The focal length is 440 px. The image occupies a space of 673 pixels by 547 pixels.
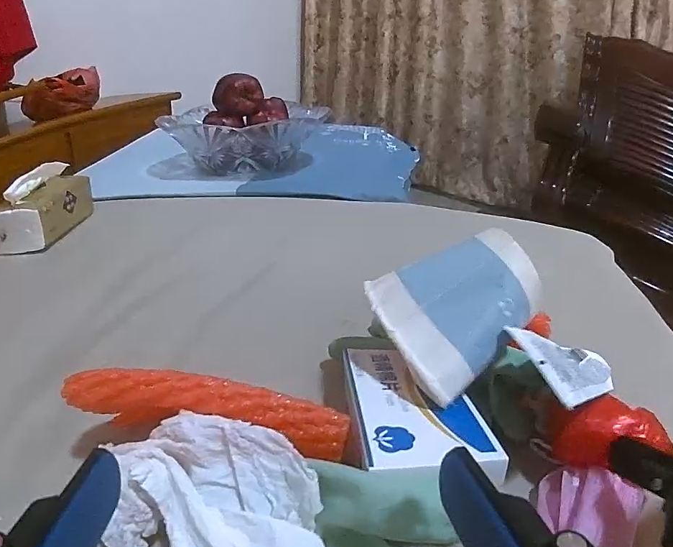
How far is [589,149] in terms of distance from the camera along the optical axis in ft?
5.121

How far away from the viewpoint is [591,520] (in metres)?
0.153

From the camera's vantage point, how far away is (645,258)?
3.605ft

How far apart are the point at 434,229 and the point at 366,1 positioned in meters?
2.186

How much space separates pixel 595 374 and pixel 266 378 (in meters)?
0.198

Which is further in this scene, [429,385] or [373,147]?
[373,147]

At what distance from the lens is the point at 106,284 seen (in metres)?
0.354

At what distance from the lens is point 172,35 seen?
1.668 m

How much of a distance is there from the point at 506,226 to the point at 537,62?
1.784 m

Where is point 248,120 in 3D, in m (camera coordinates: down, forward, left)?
(-0.237, 0.641, 0.127)

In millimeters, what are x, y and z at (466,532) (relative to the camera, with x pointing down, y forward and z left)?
(59, 88, -33)

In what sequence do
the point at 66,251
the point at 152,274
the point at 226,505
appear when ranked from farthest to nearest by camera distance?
the point at 66,251
the point at 152,274
the point at 226,505

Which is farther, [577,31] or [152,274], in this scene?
[577,31]

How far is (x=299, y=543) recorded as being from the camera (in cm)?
13.2

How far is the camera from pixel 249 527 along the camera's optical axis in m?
0.136

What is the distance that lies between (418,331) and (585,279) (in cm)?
31.5

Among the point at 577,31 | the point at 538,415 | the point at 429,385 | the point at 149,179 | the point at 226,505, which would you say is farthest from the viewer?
the point at 577,31

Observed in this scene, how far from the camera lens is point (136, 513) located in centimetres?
14.1

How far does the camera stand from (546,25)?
5.490ft

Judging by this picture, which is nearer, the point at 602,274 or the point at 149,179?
the point at 602,274

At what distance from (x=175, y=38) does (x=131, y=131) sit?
0.744 meters

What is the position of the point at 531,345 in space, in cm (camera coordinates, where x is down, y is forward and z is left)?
(2.7, 17.0, -8.2)

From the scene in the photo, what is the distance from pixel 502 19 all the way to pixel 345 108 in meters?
1.045
